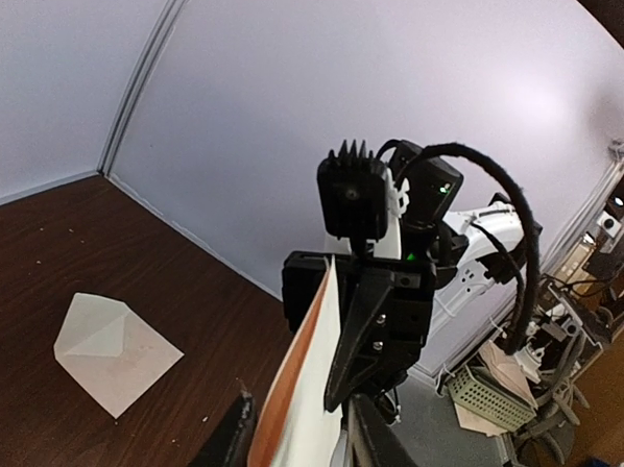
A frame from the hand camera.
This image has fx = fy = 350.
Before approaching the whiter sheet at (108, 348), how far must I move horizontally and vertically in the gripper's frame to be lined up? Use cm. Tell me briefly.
It's 27.0 cm left and 24.0 cm down.
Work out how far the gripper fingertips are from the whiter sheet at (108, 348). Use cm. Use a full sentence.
From the fingertips, the distance to the whiter sheet at (108, 348) comes to 44.0 cm.
